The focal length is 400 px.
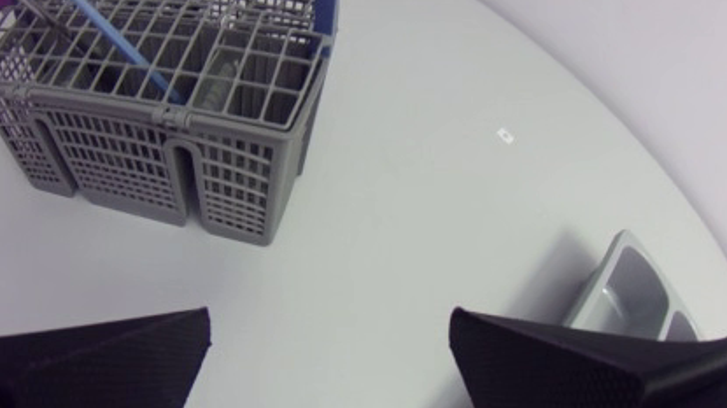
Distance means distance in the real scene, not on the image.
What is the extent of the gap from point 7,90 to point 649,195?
0.66 metres

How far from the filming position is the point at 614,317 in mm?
313

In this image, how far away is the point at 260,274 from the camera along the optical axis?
26.0cm

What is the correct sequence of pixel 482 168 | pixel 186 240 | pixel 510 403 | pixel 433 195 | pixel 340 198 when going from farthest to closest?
pixel 482 168
pixel 433 195
pixel 340 198
pixel 186 240
pixel 510 403

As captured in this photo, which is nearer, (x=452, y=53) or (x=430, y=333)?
(x=430, y=333)

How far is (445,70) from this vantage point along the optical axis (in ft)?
1.45

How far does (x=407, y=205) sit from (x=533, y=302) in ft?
0.44

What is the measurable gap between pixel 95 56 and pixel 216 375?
0.21 meters

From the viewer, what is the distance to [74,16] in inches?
7.31

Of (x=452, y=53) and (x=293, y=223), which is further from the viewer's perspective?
(x=452, y=53)

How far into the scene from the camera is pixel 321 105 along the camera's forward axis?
0.36 m

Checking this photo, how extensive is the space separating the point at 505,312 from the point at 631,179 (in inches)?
12.41

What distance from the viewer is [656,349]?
49 millimetres

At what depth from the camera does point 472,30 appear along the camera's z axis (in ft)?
1.72

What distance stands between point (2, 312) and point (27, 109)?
146 millimetres

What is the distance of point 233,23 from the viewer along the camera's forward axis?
20.9 centimetres

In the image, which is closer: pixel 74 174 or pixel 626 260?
pixel 74 174

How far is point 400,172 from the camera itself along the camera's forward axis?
339 millimetres

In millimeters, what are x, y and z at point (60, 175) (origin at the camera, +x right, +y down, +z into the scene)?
(-214, -22, 223)

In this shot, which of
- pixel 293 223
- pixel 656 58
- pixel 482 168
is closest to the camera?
pixel 293 223

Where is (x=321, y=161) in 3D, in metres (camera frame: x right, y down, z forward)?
(-0.034, -0.034, 0.324)

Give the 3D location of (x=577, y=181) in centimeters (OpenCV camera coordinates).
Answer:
(24.2, -2.7, 40.4)

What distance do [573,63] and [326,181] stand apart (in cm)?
49.2
